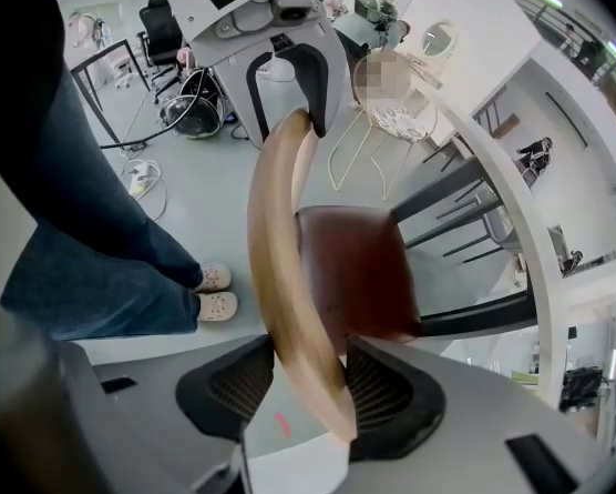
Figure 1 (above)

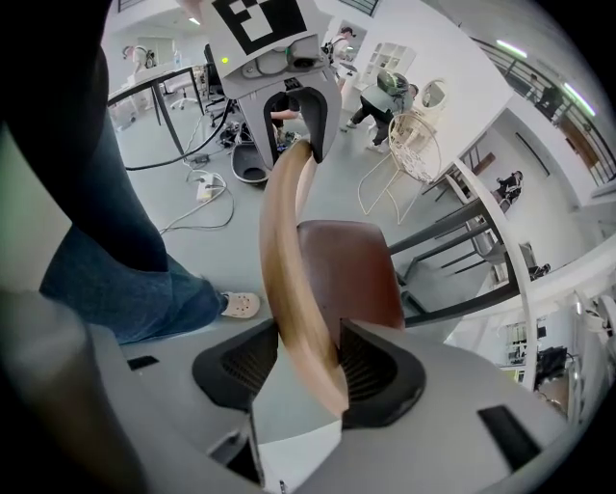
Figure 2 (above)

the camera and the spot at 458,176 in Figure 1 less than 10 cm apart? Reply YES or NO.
NO.
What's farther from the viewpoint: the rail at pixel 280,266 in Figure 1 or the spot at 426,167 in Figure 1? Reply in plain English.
Of the rail at pixel 280,266 in Figure 1 and the spot at 426,167 in Figure 1, the one farther from the camera is the spot at 426,167 in Figure 1.
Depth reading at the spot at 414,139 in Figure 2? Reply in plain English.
The depth of the spot at 414,139 in Figure 2 is 172.6 cm.
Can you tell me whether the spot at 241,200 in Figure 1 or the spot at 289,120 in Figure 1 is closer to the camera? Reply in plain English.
The spot at 241,200 in Figure 1 and the spot at 289,120 in Figure 1 differ in depth, and the closer of them is the spot at 289,120 in Figure 1.
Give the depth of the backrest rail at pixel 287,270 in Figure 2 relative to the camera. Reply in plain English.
Relative to the camera, the backrest rail at pixel 287,270 in Figure 2 sits at a depth of 10.2 cm.
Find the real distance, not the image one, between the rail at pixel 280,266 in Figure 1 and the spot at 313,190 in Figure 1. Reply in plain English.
distance from the rail at pixel 280,266 in Figure 1 to the spot at 313,190 in Figure 1 is roughly 94.4 cm
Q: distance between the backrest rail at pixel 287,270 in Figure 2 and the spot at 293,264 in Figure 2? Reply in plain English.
The distance separating the backrest rail at pixel 287,270 in Figure 2 and the spot at 293,264 in Figure 2 is roughly 0.6 cm.
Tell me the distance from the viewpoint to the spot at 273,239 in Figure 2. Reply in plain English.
The spot at 273,239 in Figure 2 has a depth from the camera of 10.6 cm.
